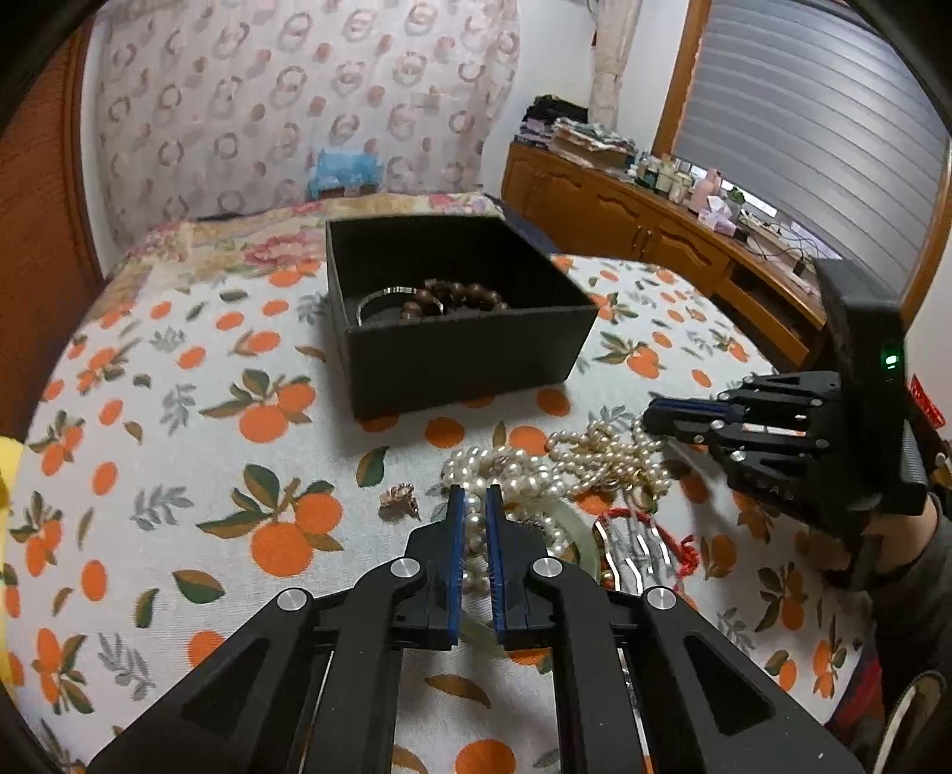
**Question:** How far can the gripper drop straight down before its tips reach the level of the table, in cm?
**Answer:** Approximately 2.6 centimetres.

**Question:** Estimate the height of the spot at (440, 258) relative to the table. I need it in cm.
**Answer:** Approximately 2.3 centimetres.

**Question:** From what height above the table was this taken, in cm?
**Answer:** Approximately 14.5 centimetres.

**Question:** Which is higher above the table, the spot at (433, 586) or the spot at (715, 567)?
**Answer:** The spot at (433, 586).

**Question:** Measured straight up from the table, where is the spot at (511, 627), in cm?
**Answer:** Approximately 7.1 centimetres.

